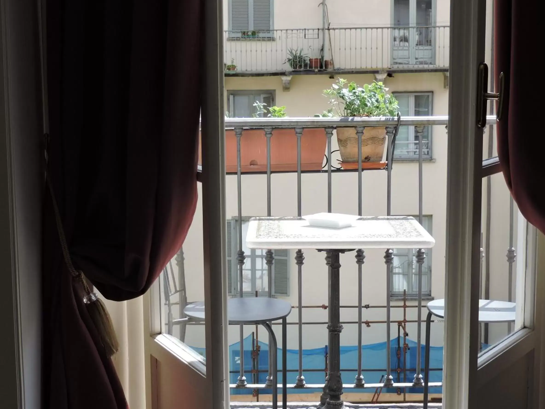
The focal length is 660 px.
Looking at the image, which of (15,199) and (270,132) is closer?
(15,199)

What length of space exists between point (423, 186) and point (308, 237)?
7089mm

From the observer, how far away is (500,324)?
85.0 inches

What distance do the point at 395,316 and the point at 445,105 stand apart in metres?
3.31

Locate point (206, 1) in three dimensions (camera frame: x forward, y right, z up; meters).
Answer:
(1.85, -0.18, 0.57)

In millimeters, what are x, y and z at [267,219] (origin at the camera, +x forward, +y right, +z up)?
(3109, -24, -70)

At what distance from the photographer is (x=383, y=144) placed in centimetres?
403

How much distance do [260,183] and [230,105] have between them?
156 centimetres

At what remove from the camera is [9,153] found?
168cm

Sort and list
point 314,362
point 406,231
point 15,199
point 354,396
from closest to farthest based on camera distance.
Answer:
1. point 15,199
2. point 406,231
3. point 354,396
4. point 314,362

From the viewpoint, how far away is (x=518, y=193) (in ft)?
6.48

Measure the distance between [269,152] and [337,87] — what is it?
734 mm

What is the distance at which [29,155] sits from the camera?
182cm

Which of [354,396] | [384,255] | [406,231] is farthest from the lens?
[354,396]

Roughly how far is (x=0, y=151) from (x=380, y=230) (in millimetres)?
1574

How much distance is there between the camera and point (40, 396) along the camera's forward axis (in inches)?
74.3

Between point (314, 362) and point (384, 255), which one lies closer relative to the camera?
point (384, 255)

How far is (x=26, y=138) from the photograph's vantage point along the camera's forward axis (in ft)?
5.89

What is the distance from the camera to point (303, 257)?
3397 millimetres

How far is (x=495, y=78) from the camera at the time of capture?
78.4 inches

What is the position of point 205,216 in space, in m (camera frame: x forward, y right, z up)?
(1.93, -0.20, -0.04)

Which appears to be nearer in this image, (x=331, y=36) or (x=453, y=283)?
(x=453, y=283)

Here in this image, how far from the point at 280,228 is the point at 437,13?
8.04m
